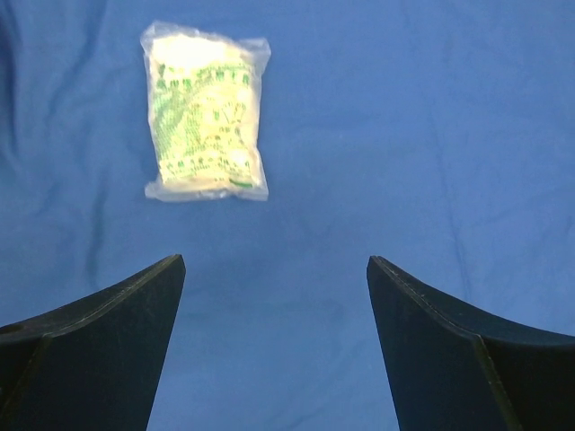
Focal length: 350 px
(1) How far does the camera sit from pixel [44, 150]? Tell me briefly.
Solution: The camera is separated from pixel [44, 150] by 24.6 cm.
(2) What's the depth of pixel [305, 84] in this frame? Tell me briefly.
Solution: From where the picture was taken, pixel [305, 84] is about 27.9 cm away.
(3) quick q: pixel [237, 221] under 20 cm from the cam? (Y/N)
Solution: N
